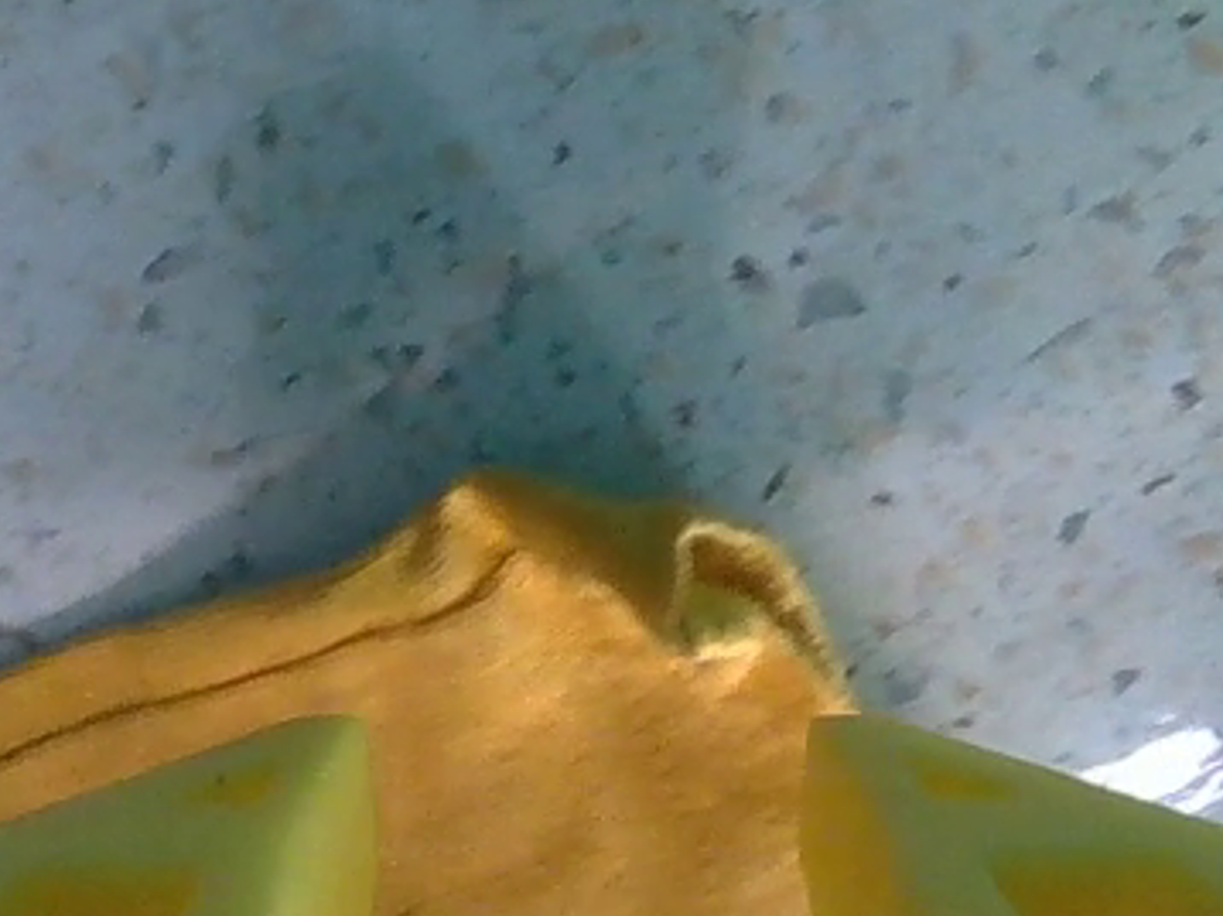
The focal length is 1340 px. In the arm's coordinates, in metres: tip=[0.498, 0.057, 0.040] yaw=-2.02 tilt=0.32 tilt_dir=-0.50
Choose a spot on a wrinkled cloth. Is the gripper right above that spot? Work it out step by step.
Wrinkled cloth: pixel (585, 685)
Going straight down, the gripper lands at: (580, 662)
Error right in the image ≈ 0.001 m
Error up in the image ≈ -0.003 m
Image right, in the arm's axes = (cos(yaw), sin(yaw)) = (cos(-2.02), sin(-2.02)) = (-0.434, -0.901)
Image up, in the arm's axes = (-sin(yaw), cos(yaw)) = (0.901, -0.434)
Move = error right · image right + error up · image up = 0.001 · (-0.434, -0.901) + (-0.003) · (0.901, -0.434) = (-0.003, 0.000) m
Goal = tip + move = (0.498, 0.057) + (-0.003, 0.000) = (0.495, 0.057) m
Distance to move = √((-0.003)² + 0.000²) = 0.003 m
Lined up (within 0.02 m)? 0.003 < 0.02, so yes
